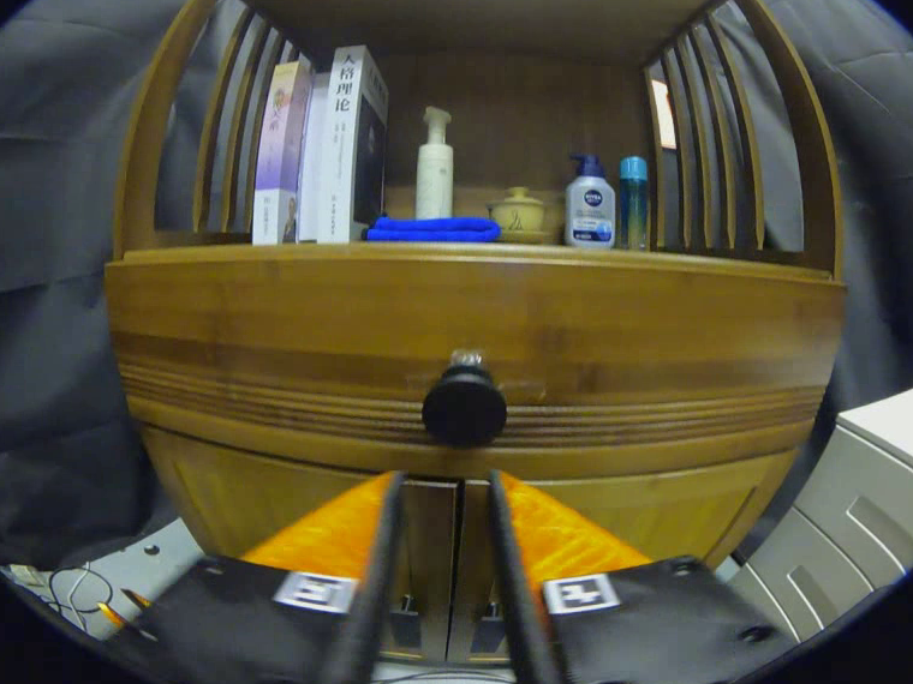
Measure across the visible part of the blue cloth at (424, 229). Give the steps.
Actual size ≈ 13.0 cm
Edges: (369, 229), (500, 229)
Apparent size = 500 − 369 = 131 px
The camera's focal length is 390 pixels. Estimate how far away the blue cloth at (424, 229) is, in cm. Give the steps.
Distance from the camera = focal length × actual size / apparent size = 390 × 13.0 / 131 = 38.7 cm
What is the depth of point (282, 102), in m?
0.31
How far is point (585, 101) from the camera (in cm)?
48.6
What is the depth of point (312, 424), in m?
0.22
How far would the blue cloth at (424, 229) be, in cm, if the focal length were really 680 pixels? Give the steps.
Distance from the camera = focal length × actual size / apparent size = 680 × 13.0 / 131 = 67.5 cm
